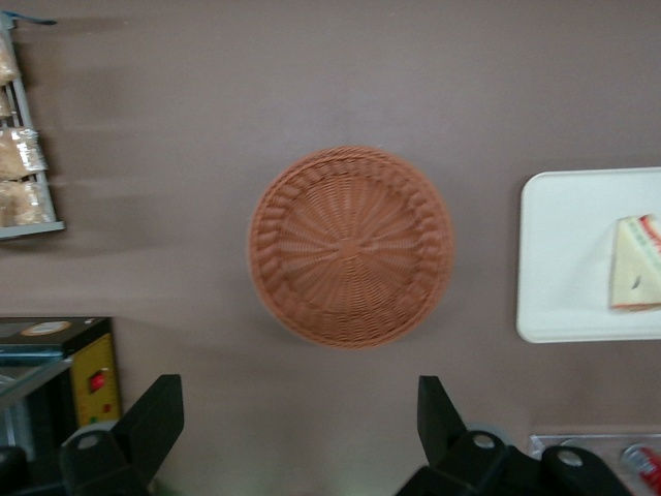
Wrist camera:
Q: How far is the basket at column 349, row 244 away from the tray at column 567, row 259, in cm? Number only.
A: 33.7
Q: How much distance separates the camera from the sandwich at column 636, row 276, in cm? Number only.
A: 61.4
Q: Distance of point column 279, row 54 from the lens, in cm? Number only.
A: 58.0
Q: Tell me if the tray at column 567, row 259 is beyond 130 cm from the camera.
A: no
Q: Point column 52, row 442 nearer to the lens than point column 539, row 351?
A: yes
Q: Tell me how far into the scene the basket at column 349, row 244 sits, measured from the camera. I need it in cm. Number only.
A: 61.1
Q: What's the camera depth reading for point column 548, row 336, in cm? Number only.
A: 63.4
